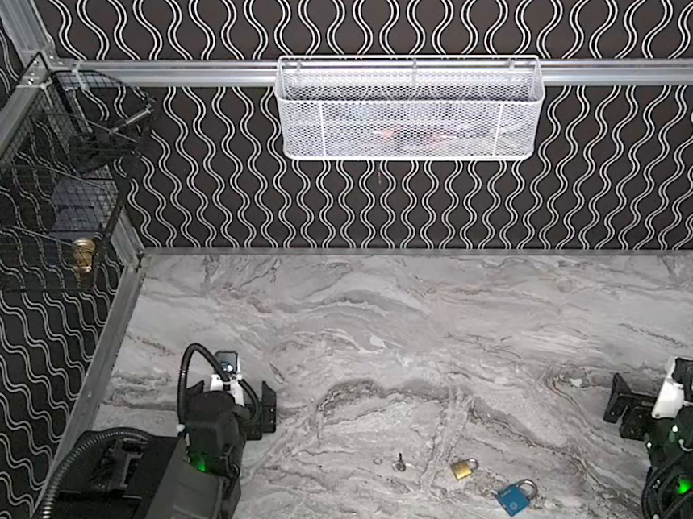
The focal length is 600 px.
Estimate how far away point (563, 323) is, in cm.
111.4
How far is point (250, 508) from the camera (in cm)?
89.7
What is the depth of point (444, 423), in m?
0.985
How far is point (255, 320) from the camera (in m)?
1.119
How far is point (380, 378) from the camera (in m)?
1.043
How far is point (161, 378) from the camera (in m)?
1.042
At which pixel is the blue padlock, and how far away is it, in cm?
(517, 498), 89.9 cm
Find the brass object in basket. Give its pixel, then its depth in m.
(82, 246), 0.826 m
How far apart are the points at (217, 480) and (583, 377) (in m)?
0.641
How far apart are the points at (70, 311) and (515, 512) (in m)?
0.804
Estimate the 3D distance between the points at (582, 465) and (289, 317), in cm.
57.0
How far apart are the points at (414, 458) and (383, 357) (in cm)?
20.0
